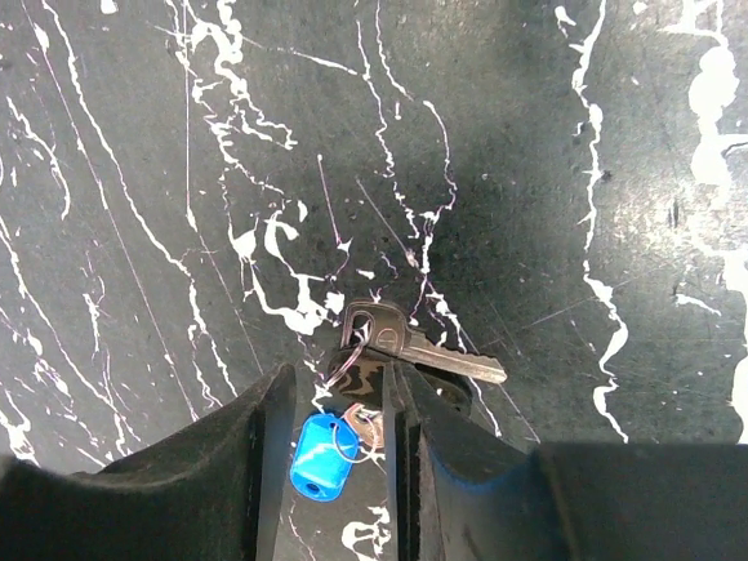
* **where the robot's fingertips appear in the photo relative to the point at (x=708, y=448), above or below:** Above.
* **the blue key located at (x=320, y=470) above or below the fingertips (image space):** Below.
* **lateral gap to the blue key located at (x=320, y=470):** Left 1 cm.
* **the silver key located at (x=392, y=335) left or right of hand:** Right.
